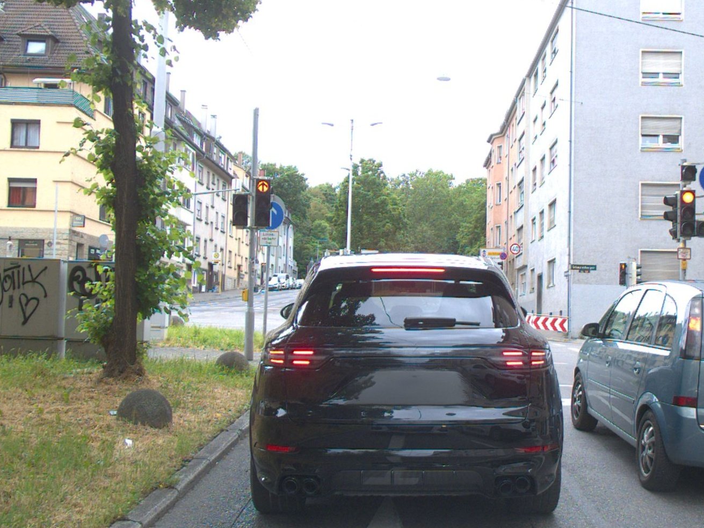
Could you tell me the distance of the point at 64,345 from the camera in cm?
1285

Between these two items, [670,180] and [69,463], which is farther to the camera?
[670,180]

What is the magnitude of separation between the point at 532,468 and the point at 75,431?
4.13 metres

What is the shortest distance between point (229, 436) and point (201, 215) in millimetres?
69597

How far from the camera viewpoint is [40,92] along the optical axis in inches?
1911

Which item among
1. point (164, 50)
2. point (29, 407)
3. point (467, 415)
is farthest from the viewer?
point (164, 50)

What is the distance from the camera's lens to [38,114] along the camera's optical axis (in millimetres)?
47942

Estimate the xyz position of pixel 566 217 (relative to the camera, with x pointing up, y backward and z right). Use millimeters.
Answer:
(1945, -37624, 9432)

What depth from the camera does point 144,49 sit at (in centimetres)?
997

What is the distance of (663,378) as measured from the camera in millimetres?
6412

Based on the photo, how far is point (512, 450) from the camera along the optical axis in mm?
4808

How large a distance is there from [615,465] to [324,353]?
11.7 feet

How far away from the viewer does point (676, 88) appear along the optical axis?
35695 mm

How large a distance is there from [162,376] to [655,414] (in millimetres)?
6408

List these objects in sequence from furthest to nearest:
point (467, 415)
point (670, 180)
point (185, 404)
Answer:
point (670, 180) → point (185, 404) → point (467, 415)

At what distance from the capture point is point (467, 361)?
485cm

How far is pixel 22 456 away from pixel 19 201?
44872 mm

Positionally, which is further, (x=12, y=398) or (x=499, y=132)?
(x=499, y=132)

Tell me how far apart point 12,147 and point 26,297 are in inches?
1511

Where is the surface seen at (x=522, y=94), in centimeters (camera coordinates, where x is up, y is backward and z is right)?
(996, -5288, 1051)

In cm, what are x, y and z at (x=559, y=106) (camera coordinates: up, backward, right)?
(706, -4010, 974)

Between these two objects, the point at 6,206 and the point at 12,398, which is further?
the point at 6,206

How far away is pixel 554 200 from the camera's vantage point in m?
41.1
